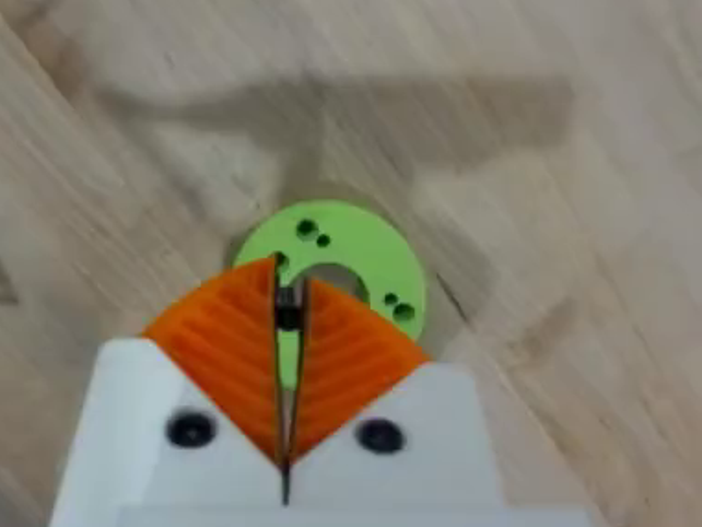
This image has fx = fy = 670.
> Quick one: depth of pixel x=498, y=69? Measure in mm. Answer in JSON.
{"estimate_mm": 312}
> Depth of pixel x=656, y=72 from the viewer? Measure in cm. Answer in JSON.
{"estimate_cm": 32.3}
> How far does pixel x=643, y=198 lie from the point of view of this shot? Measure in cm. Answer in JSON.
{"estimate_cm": 33.3}
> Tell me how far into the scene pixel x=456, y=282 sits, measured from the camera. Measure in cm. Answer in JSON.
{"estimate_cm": 32.8}
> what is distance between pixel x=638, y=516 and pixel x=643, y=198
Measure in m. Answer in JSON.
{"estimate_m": 0.161}
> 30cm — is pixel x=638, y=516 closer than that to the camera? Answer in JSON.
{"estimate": false}
